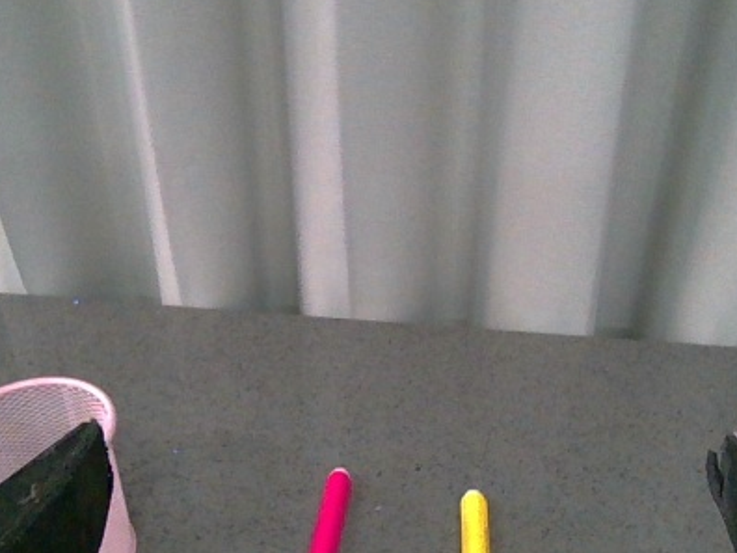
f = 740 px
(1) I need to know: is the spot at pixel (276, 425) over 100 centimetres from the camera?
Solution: No.
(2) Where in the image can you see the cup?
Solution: (116, 550)
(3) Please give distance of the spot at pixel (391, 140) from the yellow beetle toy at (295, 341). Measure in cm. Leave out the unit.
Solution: Not in view.
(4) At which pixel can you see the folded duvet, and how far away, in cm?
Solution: Not in the image.
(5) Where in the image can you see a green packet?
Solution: Not visible.
